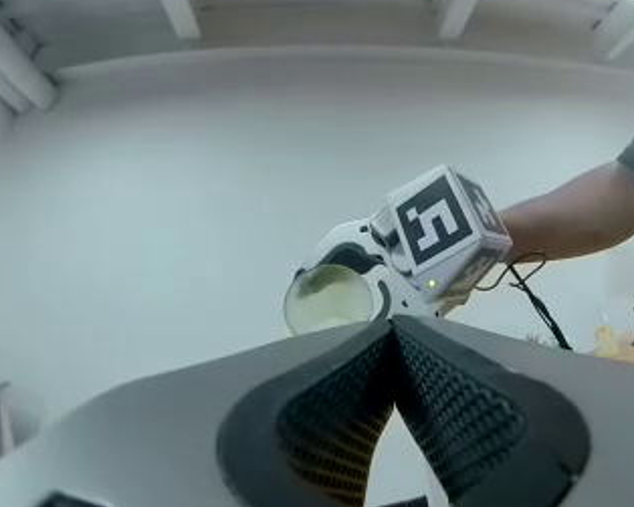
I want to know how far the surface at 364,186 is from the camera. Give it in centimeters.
142.3 cm

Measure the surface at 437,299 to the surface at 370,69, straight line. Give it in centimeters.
165.2 cm

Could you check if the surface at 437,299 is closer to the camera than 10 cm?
No

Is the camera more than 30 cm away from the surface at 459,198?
No

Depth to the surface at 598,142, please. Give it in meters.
1.273 m

